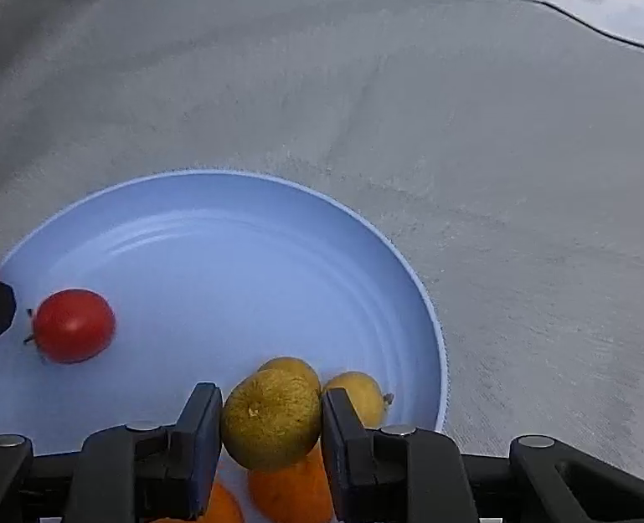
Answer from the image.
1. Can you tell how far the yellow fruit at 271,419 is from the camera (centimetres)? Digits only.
12.7
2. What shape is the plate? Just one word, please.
Round
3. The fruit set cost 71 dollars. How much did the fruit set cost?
71 dollars
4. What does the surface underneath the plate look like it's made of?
Grey fabric, probably a cloth
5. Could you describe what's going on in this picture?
A black two-fingered gripper is closed around a yellowish fruit above a plate. More fruit, some yellowish and some orange, sits close by, and a red tomato lies off to the left. Everything rests on a grey, slightly wrinkled surface.
